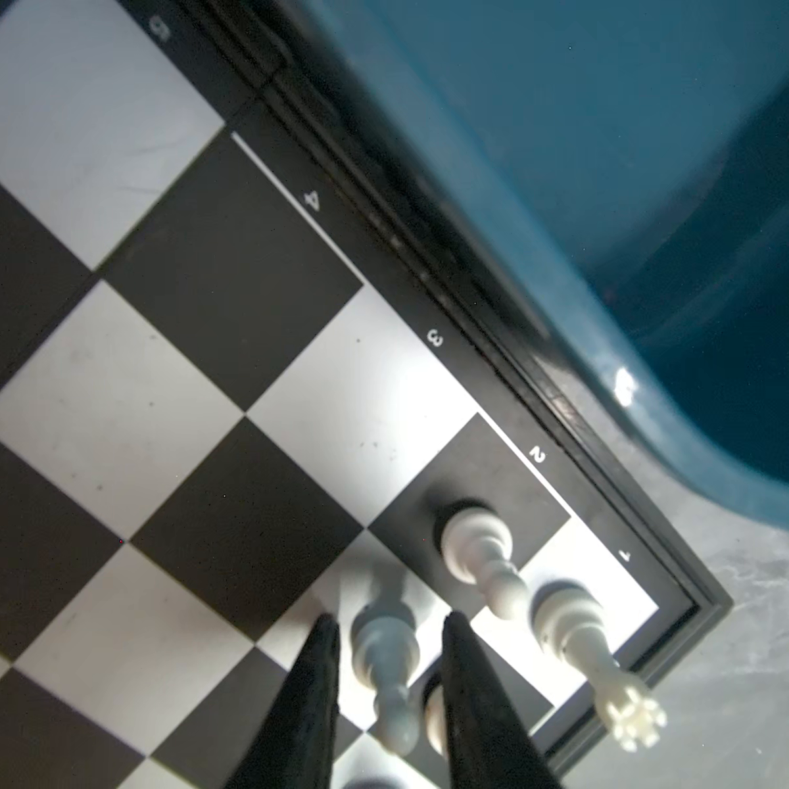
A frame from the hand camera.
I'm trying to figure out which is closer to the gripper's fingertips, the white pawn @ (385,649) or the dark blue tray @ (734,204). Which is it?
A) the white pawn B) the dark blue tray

A)

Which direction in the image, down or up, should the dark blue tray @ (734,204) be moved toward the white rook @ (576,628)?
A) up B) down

B)

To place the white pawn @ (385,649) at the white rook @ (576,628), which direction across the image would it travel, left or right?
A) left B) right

B)

